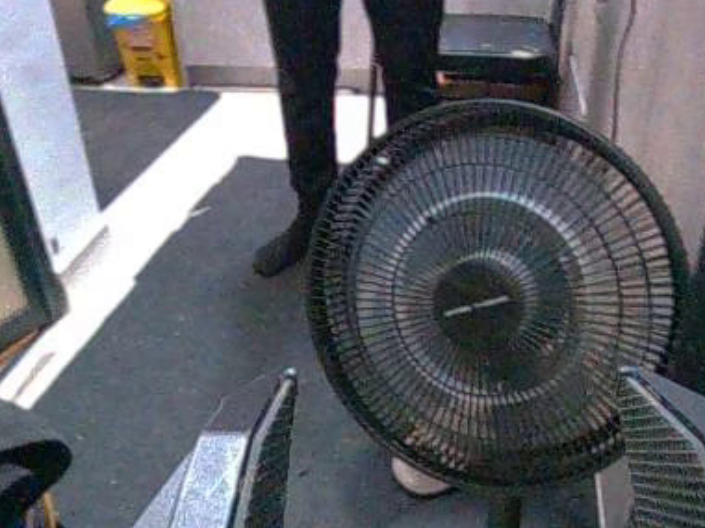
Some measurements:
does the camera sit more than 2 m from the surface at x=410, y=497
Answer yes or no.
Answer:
no
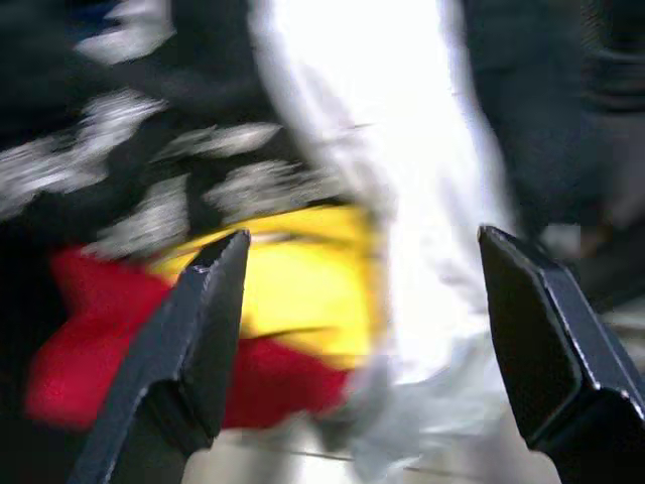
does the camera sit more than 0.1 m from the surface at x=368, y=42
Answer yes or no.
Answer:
yes
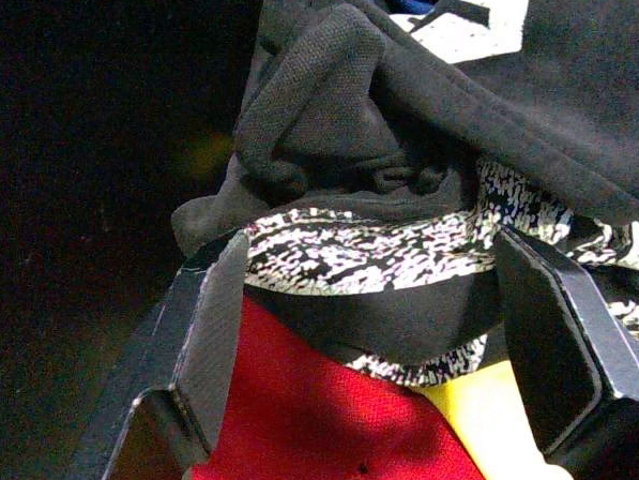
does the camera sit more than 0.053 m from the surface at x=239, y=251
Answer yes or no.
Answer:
yes
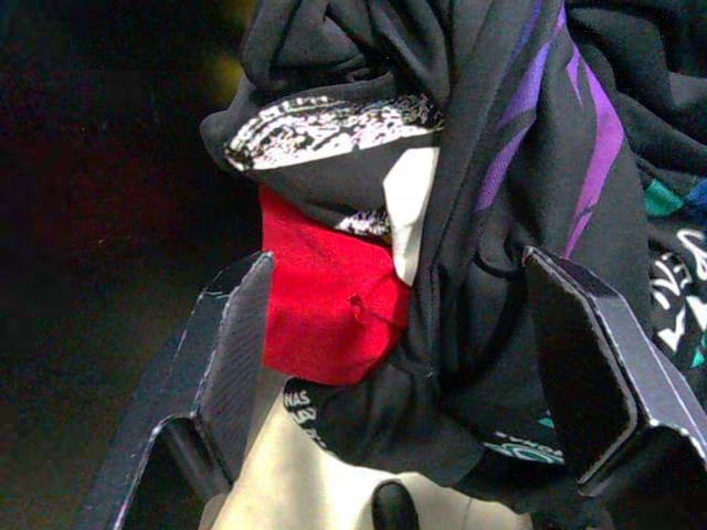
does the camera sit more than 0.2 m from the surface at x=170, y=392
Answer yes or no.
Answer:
no
